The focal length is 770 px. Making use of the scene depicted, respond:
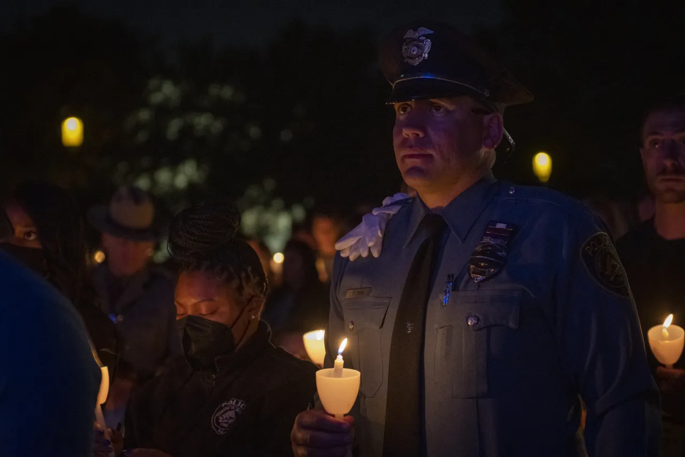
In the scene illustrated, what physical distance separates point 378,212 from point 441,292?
2.14 ft

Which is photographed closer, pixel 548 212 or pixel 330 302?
pixel 548 212

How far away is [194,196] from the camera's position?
37031 mm

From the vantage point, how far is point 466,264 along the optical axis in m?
2.94

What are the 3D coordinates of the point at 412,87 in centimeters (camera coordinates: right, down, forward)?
(28, -57, 313)

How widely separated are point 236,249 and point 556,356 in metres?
2.13

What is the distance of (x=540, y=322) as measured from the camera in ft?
9.09

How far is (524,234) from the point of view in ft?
9.46

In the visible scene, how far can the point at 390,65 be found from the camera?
3.34 meters

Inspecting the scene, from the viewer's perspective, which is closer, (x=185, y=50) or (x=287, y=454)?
(x=287, y=454)

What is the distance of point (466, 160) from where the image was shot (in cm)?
311

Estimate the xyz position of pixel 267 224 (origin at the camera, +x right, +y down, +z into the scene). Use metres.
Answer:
(-3.65, -0.20, 37.78)

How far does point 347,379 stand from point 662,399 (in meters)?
2.03

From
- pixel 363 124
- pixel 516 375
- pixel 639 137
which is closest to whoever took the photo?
pixel 516 375

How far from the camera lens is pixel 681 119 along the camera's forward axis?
4277 mm

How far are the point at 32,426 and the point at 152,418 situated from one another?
9.05 feet

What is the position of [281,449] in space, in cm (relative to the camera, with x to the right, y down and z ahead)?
(-30, 109, 380)

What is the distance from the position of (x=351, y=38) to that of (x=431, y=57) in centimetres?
3018

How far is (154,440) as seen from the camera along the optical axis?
4.06 meters

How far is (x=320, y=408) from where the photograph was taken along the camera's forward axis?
118 inches

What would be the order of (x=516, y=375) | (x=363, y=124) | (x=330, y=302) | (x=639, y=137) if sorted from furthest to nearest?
(x=363, y=124)
(x=639, y=137)
(x=330, y=302)
(x=516, y=375)

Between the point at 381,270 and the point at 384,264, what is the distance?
1.3 inches
